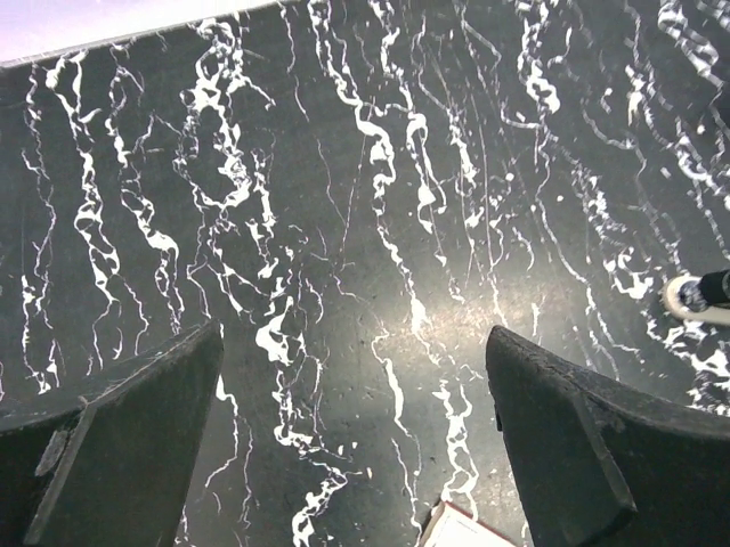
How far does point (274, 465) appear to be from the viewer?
1.175ft

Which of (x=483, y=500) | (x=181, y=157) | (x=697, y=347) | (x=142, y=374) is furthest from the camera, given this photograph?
(x=181, y=157)

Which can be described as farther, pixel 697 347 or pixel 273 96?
pixel 273 96

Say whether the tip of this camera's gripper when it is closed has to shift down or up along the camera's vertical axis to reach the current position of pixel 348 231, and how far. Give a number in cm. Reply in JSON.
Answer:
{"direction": "up", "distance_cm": 5.9}

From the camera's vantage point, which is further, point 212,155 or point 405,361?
point 212,155

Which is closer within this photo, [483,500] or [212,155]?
[483,500]

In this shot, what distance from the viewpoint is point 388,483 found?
0.352 metres

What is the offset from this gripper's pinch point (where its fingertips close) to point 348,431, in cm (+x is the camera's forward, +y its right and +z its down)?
(21.3, -0.5, 10.7)

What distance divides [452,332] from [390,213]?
0.119 m

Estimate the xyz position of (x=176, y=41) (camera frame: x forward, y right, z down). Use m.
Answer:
(0.461, -0.188, -0.245)

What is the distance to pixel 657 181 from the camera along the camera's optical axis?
405 millimetres

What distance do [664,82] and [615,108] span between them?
58 mm

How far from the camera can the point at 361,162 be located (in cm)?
42.0

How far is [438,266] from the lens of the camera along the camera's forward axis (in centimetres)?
39.3

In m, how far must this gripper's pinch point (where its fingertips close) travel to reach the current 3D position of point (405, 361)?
0.235

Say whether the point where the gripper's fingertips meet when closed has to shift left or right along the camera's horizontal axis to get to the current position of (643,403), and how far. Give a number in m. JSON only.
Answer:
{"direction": "right", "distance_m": 0.055}

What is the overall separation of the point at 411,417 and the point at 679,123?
37.3cm

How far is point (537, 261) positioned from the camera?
391 mm

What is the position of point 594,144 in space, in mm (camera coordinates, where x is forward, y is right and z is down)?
(417, 224, -124)

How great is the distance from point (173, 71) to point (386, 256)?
292 mm

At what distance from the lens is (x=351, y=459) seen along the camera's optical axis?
35.7 centimetres

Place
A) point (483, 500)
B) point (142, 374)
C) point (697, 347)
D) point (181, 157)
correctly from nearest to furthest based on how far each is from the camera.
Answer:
point (142, 374), point (483, 500), point (697, 347), point (181, 157)

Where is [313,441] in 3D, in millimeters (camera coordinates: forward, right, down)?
(362, -35, 134)

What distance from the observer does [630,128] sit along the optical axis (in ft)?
1.377

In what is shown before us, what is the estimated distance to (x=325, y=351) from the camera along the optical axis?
379 millimetres

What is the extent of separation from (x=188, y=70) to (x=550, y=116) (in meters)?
0.362

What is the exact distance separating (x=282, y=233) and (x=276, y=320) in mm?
80
